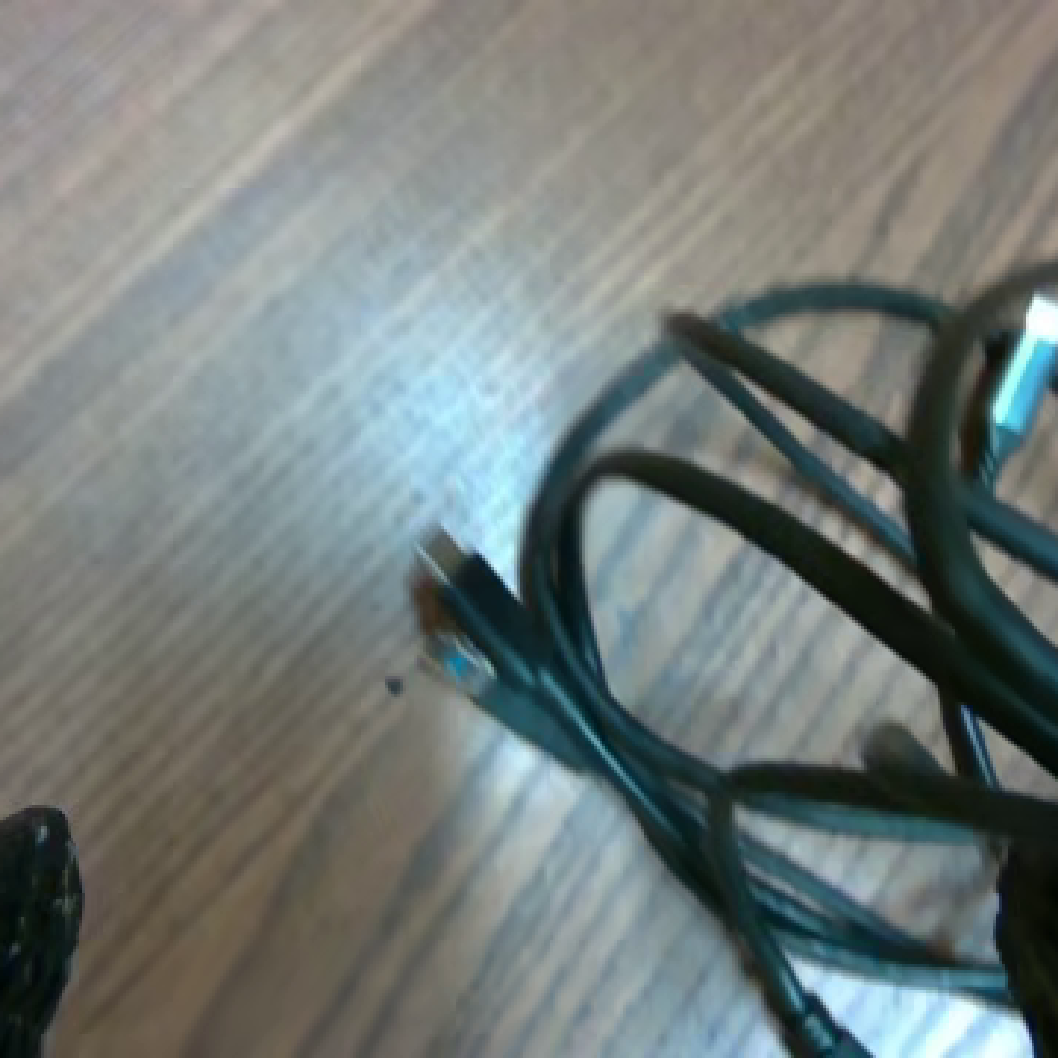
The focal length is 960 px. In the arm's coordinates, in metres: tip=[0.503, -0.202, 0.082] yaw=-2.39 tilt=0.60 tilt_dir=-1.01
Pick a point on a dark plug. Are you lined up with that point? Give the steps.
Dark plug: pixel (462, 612)
Where the gripper would land if it went straight down: (489, 768)
Offset right in the picture ≈ -0.006 m
Offset up in the picture ≈ 0.029 m
Picture right, in the arm's axes = (cos(yaw), sin(yaw)) = (cos(-2.39), sin(-2.39)) = (-0.731, -0.683)
Picture up, in the arm's axes = (-sin(yaw), cos(yaw)) = (0.683, -0.731)
Move = offset right * picture right + offset up * picture up = -0.006 * (-0.731, -0.683) + 0.029 * (0.683, -0.731) = (0.024, -0.017) m
Goal = tip + move = (0.503, -0.202) + (0.024, -0.017) = (0.527, -0.219) m
Distance to move = sqrt(0.024^2 + (-0.017)^2) = 0.029 m
Lined up (within 0.02 m)? 0.029 >= 0.02, so no
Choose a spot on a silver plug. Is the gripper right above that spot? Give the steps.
Silver plug: pixel (1030, 365)
Where the gripper would land if it went straight down: (489, 768)
Offset right in the picture ≈ 0.111 m
Offset up in the picture ≈ 0.081 m
Picture right, in the arm's axes = (cos(yaw), sin(yaw)) = (cos(-2.39), sin(-2.39)) = (-0.731, -0.683)
Picture up, in the arm's axes = (-sin(yaw), cos(yaw)) = (0.683, -0.731)
Move = offset right * picture right + offset up * picture up = 0.111 * (-0.731, -0.683) + 0.081 * (0.683, -0.731) = (-0.026, -0.135) m
Goal = tip + move = (0.503, -0.202) + (-0.026, -0.135) = (0.477, -0.337) m
Distance to move = sqrt((-0.026)^2 + (-0.135)^2) = 0.137 m
Lined up (within 0.02 m)? 0.137 >= 0.02, so no
